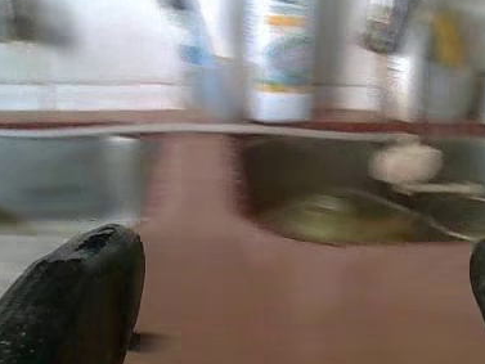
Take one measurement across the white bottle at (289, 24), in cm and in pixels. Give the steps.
True size ≈ 8.4 cm
Edges: (247, 23), (314, 25)
Size in pixels = √((314 − 247)² + (25 − 23)²) = 67 px
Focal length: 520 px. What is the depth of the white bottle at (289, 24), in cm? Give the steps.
Depth = focal length × true size / size in pixels = 520 × 8.4 / 67 = 65.2 cm
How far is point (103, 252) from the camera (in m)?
0.08
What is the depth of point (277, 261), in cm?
36.6
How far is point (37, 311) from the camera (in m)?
0.07
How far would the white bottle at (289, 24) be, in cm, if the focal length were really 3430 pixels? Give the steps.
Depth = focal length × true size / size in pixels = 3430 × 8.4 / 67 = 430.0 cm
